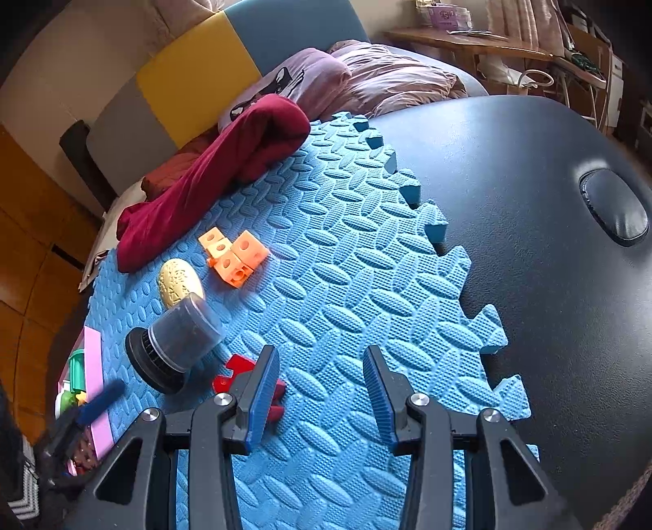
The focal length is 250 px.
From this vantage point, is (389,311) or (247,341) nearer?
(389,311)

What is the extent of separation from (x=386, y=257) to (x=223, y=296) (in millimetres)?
133

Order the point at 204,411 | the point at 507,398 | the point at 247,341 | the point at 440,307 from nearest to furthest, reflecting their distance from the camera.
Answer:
1. the point at 204,411
2. the point at 507,398
3. the point at 440,307
4. the point at 247,341

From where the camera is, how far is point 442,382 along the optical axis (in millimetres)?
117

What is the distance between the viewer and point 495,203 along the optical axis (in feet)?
0.516

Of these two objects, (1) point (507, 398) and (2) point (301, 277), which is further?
(2) point (301, 277)

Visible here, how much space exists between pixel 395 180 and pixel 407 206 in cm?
3.3

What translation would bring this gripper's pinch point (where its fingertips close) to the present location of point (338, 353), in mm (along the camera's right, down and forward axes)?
(10, 4, 16)

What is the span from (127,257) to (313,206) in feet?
0.842

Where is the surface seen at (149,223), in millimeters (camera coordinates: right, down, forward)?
(-219, -79, 261)

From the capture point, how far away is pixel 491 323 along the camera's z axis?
0.120 metres

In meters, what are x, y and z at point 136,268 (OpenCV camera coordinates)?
(-0.251, -0.023, 0.275)

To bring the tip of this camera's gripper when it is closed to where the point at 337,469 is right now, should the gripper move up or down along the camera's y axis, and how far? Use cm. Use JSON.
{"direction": "down", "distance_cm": 6.6}

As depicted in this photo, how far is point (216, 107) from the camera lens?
608mm

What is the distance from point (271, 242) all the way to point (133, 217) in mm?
261

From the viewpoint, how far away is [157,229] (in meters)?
0.257

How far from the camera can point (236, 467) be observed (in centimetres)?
12.8

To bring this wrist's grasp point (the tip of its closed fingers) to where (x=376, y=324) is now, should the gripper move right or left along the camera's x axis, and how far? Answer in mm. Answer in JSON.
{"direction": "right", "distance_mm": 32}

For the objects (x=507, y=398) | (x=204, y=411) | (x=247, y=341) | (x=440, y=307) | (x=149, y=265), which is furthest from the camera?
(x=149, y=265)

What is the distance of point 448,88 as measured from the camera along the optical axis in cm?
27.8

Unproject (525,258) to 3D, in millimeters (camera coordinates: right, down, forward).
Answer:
(142, -19, 130)

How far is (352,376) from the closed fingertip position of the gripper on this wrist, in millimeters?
24

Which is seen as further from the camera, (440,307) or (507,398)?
(440,307)

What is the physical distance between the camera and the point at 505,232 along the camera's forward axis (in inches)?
5.66

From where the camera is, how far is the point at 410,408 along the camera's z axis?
7.2 cm

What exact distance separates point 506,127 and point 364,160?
0.658 ft

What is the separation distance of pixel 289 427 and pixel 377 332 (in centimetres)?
7.9
